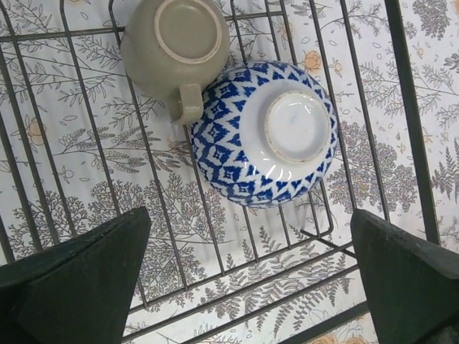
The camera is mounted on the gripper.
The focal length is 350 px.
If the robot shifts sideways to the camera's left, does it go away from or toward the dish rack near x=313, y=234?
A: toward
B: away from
B: away from
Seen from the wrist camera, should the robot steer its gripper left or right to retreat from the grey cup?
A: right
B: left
A: right
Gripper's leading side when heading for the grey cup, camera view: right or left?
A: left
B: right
A: left
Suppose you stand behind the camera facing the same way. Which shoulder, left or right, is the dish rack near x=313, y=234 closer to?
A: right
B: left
A: right
